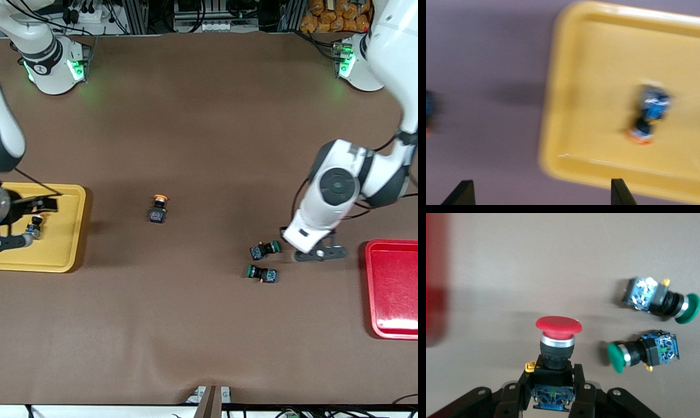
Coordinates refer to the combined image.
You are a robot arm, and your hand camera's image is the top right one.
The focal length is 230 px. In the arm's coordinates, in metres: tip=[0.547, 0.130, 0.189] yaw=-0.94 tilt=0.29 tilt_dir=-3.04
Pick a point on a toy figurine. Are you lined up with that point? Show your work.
Toy figurine: at (647, 111)
Going straight down, the gripper lands at: (567, 94)
Error right in the image ~ 0.110 m
Error up in the image ~ -0.016 m
Image right, in the arm's axes = (cos(yaw), sin(yaw)) = (cos(-0.94), sin(-0.94)) = (0.590, -0.808)
Image up, in the arm's axes = (-sin(yaw), cos(yaw)) = (0.808, 0.590)
Move = error right * image right + error up * image up = 0.110 * (0.590, -0.808) + (-0.016) * (0.808, 0.590) = (0.052, -0.098) m
Goal = tip + move = (0.547, 0.130) + (0.052, -0.098) = (0.599, 0.032) m
Distance to move = sqrt(0.052**2 + (-0.098)**2) = 0.111 m
Lined up (within 0.02 m)? 0.111 >= 0.02, so no
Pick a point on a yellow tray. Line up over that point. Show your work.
Yellow tray: at (604, 17)
Going straight down, the gripper lands at: (567, 94)
Error right in the image ~ 0.045 m
Error up in the image ~ 0.106 m
Image right, in the arm's axes = (cos(yaw), sin(yaw)) = (cos(-0.94), sin(-0.94)) = (0.590, -0.808)
Image up, in the arm's axes = (-sin(yaw), cos(yaw)) = (0.808, 0.590)
Move = error right * image right + error up * image up = 0.045 * (0.590, -0.808) + 0.106 * (0.808, 0.590) = (0.112, 0.026) m
Goal = tip + move = (0.547, 0.130) + (0.112, 0.026) = (0.659, 0.156) m
Distance to move = sqrt(0.112**2 + 0.026**2) = 0.115 m
Lined up to begin with (within 0.02 m)? 0.115 >= 0.02, so no
